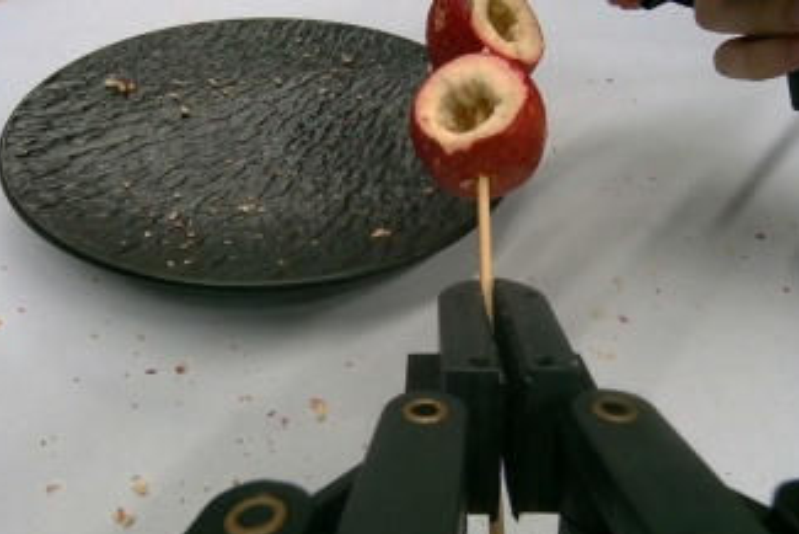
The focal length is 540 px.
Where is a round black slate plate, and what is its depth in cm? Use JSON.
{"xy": [232, 178], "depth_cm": 22.0}
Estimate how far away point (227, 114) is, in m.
0.252
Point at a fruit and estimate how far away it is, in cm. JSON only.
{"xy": [478, 109], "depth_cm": 10.1}
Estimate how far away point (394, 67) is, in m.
0.287
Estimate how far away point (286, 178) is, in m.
0.224
